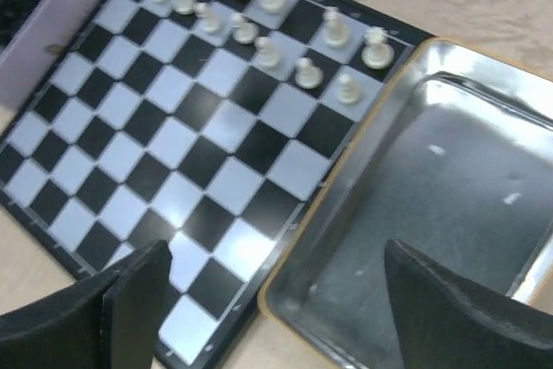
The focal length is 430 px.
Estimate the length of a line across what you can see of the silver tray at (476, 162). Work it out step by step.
Real span ≈ 13.0 cm
Edges: (341, 156), (543, 281)
Apparent span = √((543 − 341)² + (281 − 156)²) = 238 px
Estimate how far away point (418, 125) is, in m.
0.29
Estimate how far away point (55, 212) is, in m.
0.34
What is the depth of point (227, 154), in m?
0.31
